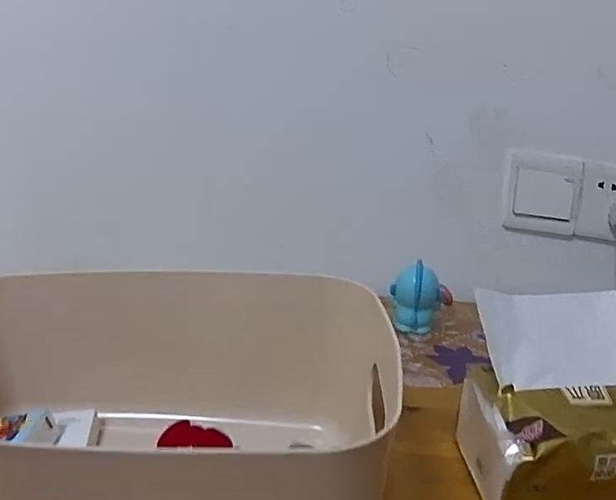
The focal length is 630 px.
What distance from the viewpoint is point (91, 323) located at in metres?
0.42

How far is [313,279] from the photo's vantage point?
412 millimetres

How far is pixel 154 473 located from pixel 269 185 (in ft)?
1.53

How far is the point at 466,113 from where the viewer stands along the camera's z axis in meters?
0.64

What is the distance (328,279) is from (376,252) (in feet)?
0.92

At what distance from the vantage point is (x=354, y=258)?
68.8 cm

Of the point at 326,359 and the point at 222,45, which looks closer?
the point at 326,359

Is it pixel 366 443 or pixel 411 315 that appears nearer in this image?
pixel 366 443

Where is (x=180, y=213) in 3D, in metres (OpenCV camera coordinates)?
(-0.137, -0.042, 0.681)

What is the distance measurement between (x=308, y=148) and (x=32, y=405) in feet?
1.22

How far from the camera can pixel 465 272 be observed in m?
0.69

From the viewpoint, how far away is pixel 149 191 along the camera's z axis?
2.216 ft

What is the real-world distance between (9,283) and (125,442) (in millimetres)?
139

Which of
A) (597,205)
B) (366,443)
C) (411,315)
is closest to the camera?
(366,443)

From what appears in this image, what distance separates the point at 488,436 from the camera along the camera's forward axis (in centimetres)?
36.7

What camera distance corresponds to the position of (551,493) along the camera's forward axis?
34.4 cm

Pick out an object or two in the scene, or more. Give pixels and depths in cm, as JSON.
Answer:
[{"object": "gold foil bag", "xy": [566, 447], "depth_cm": 33.4}]

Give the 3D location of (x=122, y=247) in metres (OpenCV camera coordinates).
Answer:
(-0.207, -0.007, 0.696)
